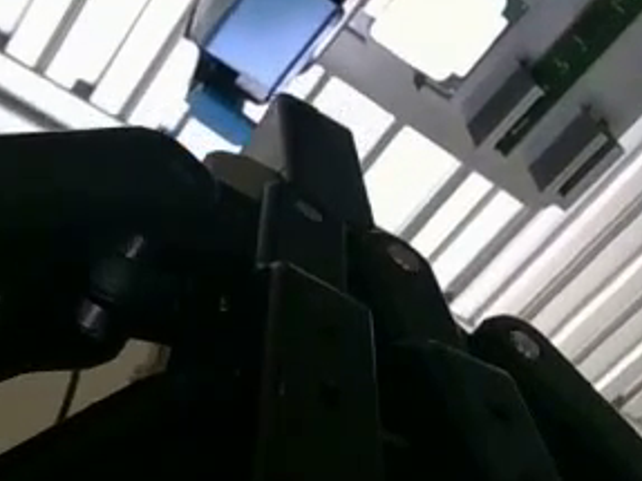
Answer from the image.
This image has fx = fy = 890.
Operator: The surface at (426, 151) closer than 40 inches to the lens?
Robot: yes
Operator: Say the depth of the surface at (540, 361).
Robot: 4.5 inches
Operator: Of the two, the surface at (144, 191) and the surface at (553, 61), which one is farther back?
Robot: the surface at (553, 61)
